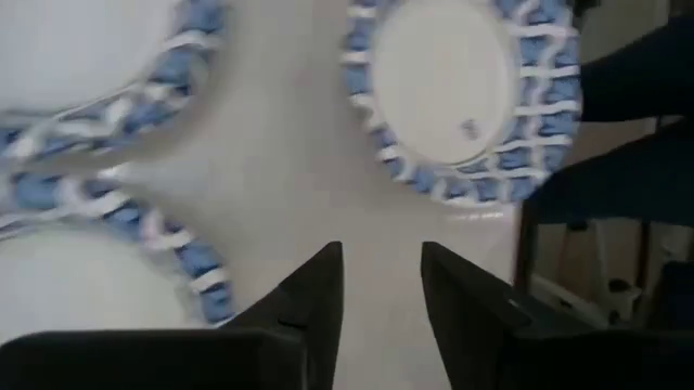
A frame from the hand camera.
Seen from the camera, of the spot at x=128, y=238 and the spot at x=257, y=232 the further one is the spot at x=257, y=232.
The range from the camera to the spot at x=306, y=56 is 9 inches.
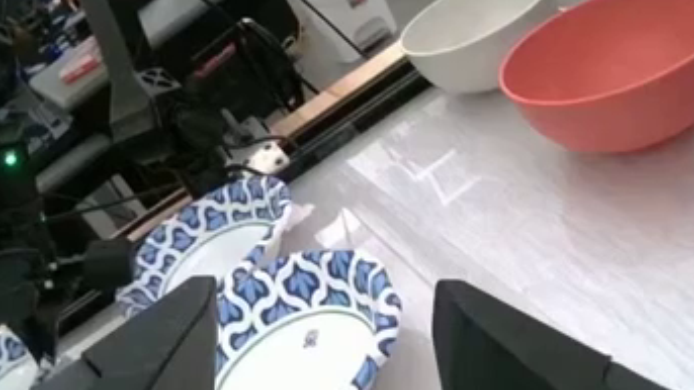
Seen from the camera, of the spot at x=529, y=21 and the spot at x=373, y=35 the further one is the spot at x=373, y=35.
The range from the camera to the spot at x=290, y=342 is 19 inches.
